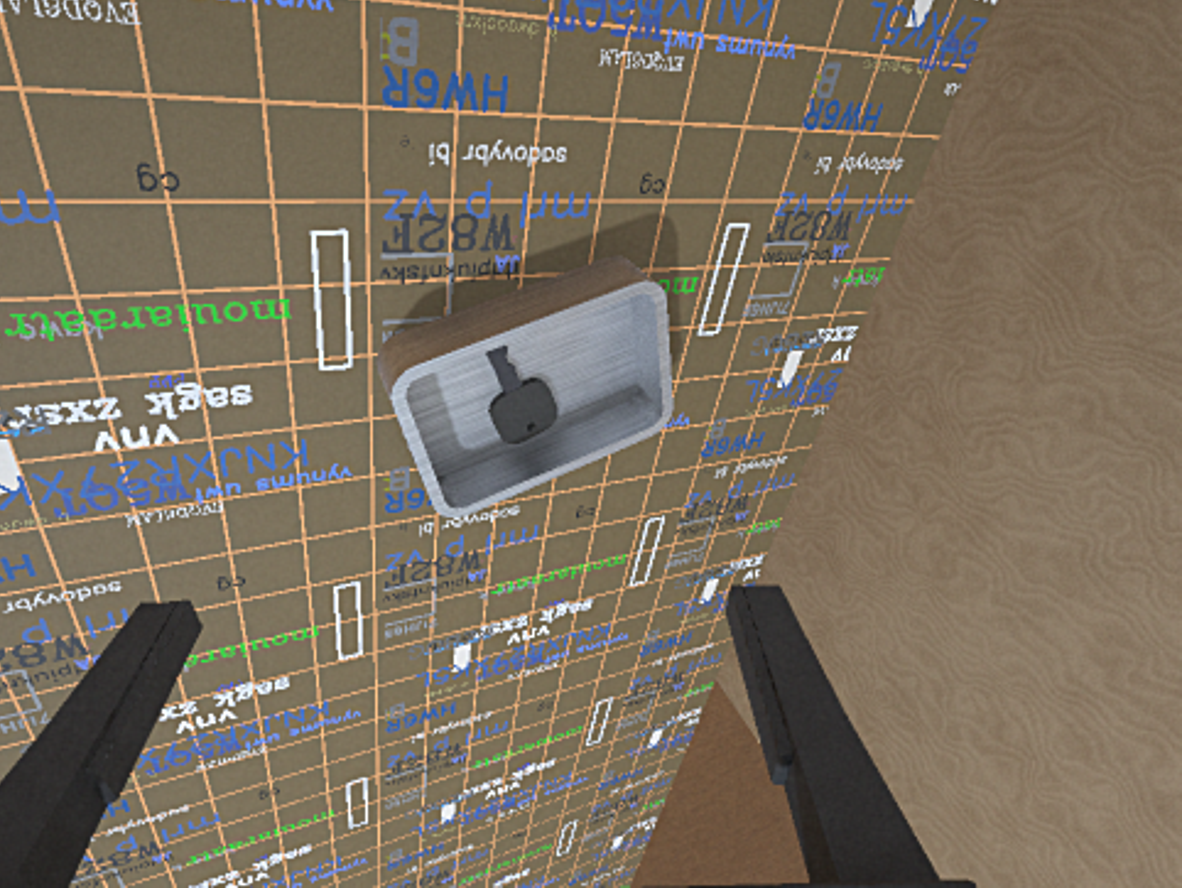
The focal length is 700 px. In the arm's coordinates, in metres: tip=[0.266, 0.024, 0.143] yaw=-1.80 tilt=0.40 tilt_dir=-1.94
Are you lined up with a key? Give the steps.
Key: at (518, 401)
Where the gripper would land: (318, 245)
Error right in the image ≈ 0.059 m
Error up in the image ≈ -0.073 m
Image right, in the arm's axes = (cos(yaw), sin(yaw)) = (cos(-1.80), sin(-1.80)) = (-0.227, -0.974)
Image up, in the arm's axes = (-sin(yaw), cos(yaw)) = (0.974, -0.227)
Move = error right * image right + error up * image up = 0.059 * (-0.227, -0.974) + (-0.073) * (0.974, -0.227) = (-0.084, -0.041) m
New position = tip + move = (0.266, 0.024) + (-0.084, -0.041) = (0.182, -0.017) m
Length of the move = sqrt((-0.084)^2 + (-0.041)^2) = 0.093 m
Lined up (within 0.02 m)? 0.093 >= 0.02, so no
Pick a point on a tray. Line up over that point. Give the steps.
Tray: at (577, 364)
Where the gripper would land: (318, 245)
Error right in the image ≈ 0.085 m
Error up in the image ≈ -0.065 m
Image right, in the arm's axes = (cos(yaw), sin(yaw)) = (cos(-1.80), sin(-1.80)) = (-0.227, -0.974)
Image up, in the arm's axes = (-sin(yaw), cos(yaw)) = (0.974, -0.227)
Move = error right * image right + error up * image up = 0.085 * (-0.227, -0.974) + (-0.065) * (0.974, -0.227) = (-0.083, -0.068) m
New position = tip + move = (0.266, 0.024) + (-0.083, -0.068) = (0.183, -0.044) m
Length of the move = sqrt((-0.083)^2 + (-0.068)^2) = 0.107 m
Already lined up (within 0.02 m)? 0.107 >= 0.02, so no
